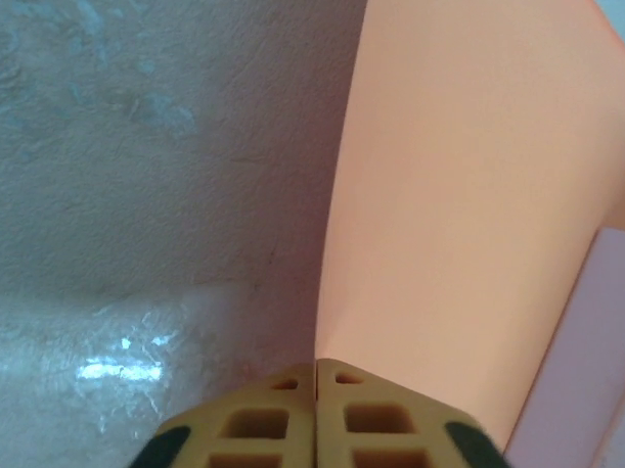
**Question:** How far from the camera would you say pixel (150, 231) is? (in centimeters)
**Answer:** Looks like 10.7 cm.

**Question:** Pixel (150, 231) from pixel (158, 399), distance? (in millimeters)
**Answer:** The distance is about 52 mm.

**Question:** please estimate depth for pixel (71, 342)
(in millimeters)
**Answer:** Maybe 104 mm.

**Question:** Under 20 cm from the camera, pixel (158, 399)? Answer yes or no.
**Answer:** Yes.

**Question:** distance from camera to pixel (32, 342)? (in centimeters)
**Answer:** Depth: 10.0 cm.

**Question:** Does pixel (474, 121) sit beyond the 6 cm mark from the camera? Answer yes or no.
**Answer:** Yes.

